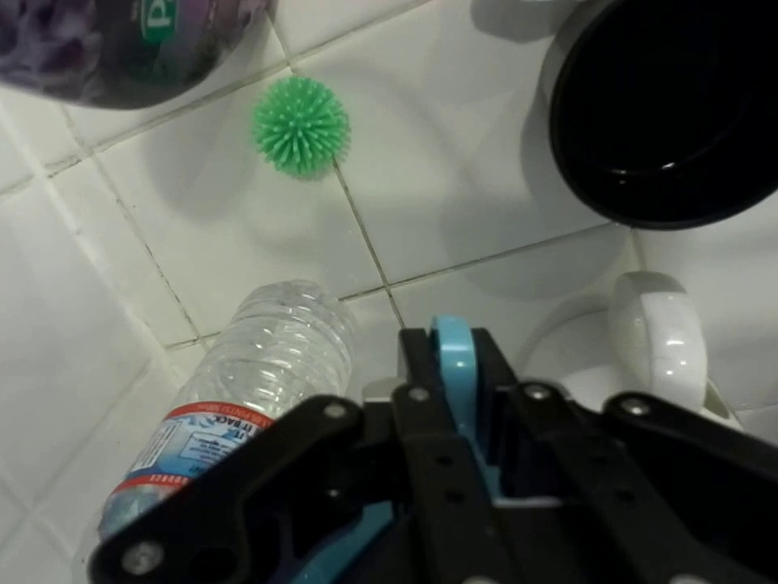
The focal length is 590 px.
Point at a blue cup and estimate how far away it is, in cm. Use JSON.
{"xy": [455, 366], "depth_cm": 14.9}
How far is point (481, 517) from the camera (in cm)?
8.3
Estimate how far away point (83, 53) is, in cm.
13.5
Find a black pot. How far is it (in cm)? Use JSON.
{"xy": [686, 114], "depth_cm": 21.7}
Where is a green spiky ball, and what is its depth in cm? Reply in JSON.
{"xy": [301, 125], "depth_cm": 23.1}
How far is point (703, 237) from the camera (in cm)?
25.1
